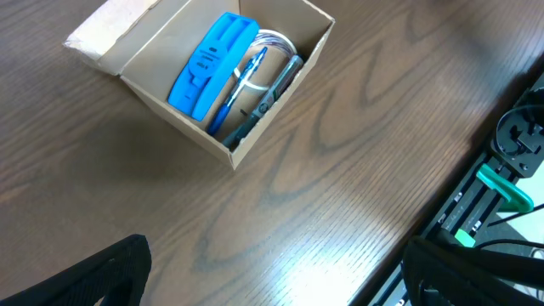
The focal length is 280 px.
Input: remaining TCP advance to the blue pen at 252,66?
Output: 30.8 cm
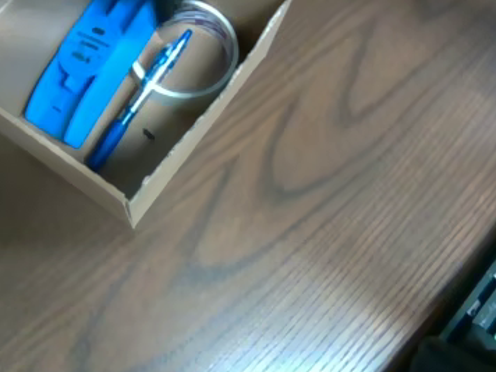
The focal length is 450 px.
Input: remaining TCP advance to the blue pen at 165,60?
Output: 30.7 cm
